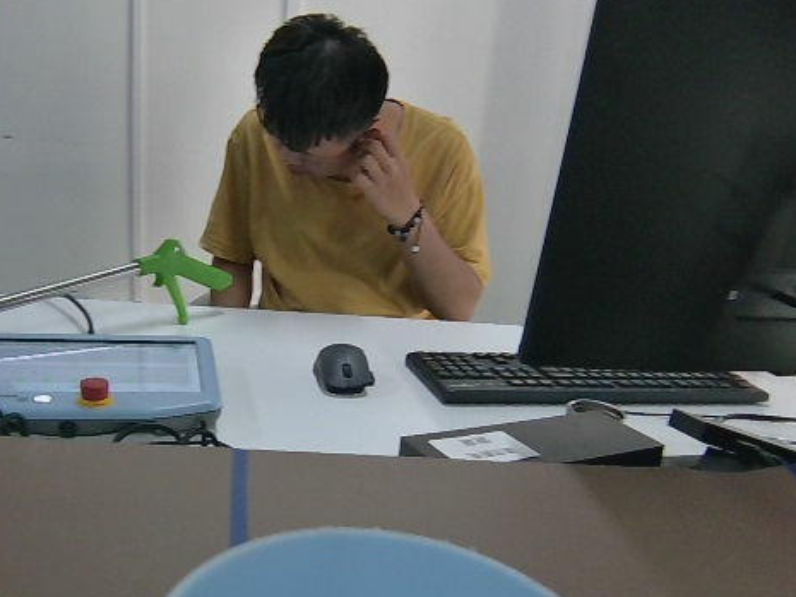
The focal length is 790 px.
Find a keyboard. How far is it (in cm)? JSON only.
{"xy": [478, 378], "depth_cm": 93.5}
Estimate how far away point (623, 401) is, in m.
0.935
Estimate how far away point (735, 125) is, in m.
0.586
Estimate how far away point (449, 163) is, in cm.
121.5
